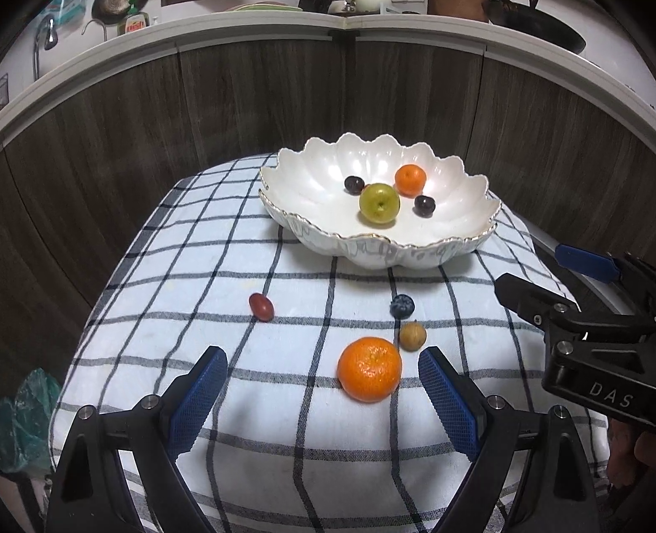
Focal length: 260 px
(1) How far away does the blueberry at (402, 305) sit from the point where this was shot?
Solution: 21 centimetres
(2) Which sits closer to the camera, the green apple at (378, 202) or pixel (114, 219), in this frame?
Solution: the green apple at (378, 202)
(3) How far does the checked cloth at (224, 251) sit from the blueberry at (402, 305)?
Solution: 20 centimetres
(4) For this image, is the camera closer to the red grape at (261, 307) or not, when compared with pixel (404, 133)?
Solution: yes
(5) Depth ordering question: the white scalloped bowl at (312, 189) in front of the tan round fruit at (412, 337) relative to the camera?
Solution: no
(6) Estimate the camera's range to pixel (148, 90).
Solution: 31 centimetres
